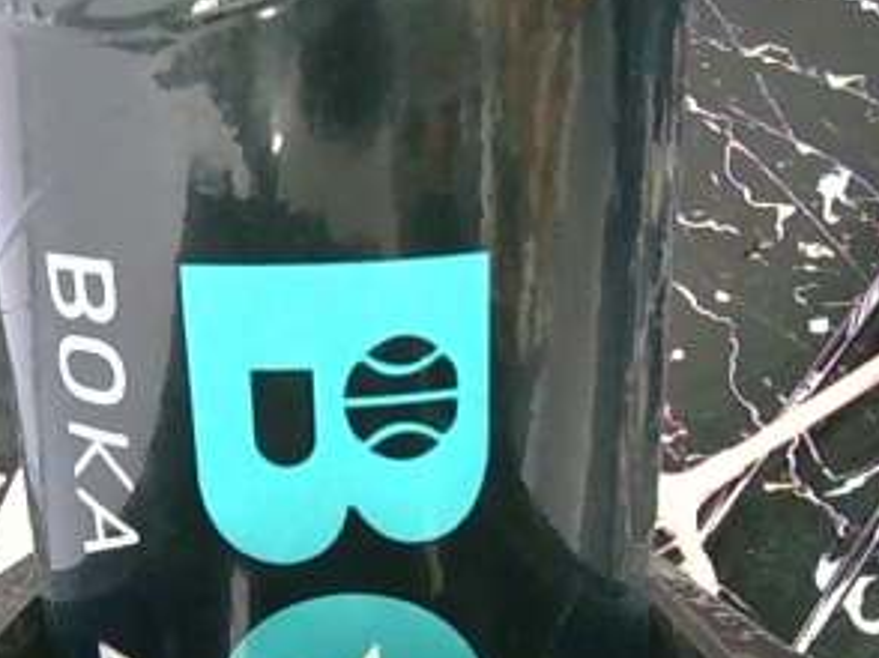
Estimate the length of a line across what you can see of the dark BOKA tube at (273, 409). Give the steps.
Real size: about 5.8 cm
Opposite edges: (22, 409), (656, 409)
Apparent size = 656 - 22 = 634 px
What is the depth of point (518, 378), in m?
0.095
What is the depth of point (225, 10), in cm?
8.1
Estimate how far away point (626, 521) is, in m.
0.109
